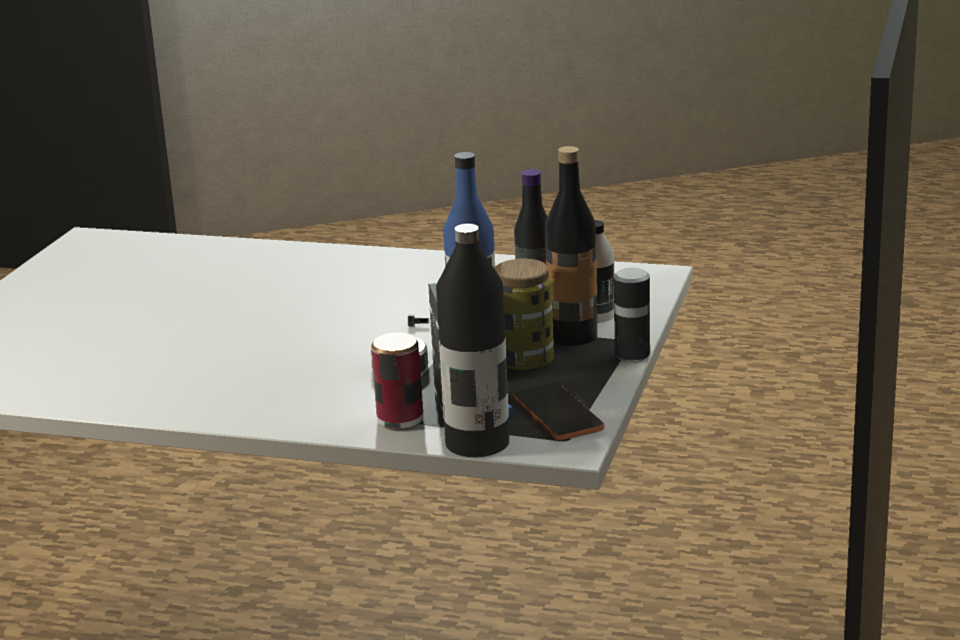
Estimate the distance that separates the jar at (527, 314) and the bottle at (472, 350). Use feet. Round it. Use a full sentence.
The actual distance between the jar at (527, 314) and the bottle at (472, 350) is close to 1 foot.
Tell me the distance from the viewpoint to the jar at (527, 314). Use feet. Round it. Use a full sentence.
The range from the camera to the jar at (527, 314) is 8 feet.
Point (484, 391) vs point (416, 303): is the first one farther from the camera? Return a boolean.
false
